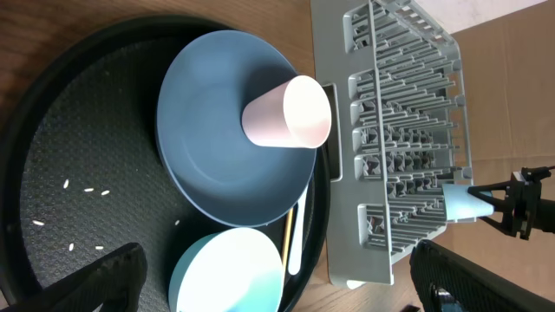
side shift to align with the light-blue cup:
55 millimeters to the left
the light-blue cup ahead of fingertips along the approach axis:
148 millimeters
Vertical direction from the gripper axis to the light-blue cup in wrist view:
down
